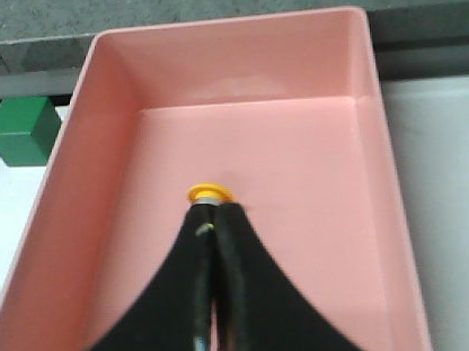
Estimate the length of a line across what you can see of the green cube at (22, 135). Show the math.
Actual span ≈ 6.5 cm
Edge pixels: (22, 98), (22, 165)
Span in pixels = 165 - 98 = 67 px
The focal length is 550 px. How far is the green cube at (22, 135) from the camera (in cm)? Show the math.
Depth = focal length × actual span / span in pixels = 550 × 6.5 / 67 = 53.4 cm
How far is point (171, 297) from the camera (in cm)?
7.9
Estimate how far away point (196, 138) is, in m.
0.521
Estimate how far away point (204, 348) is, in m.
0.067
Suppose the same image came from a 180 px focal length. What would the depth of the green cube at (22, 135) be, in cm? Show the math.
Depth = focal length × actual span / span in pixels = 180 × 6.5 / 67 = 17.5 cm
